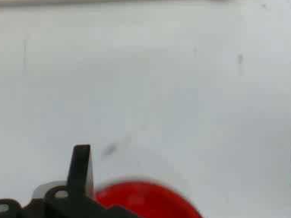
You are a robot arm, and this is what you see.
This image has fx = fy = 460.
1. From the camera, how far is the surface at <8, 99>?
572 millimetres
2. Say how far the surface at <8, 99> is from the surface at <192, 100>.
236 millimetres
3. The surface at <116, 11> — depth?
640 millimetres
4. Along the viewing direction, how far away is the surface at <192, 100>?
604 millimetres
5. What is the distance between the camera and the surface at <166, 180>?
557 millimetres
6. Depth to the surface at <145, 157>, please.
564 millimetres
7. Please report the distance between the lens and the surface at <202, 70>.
624 millimetres
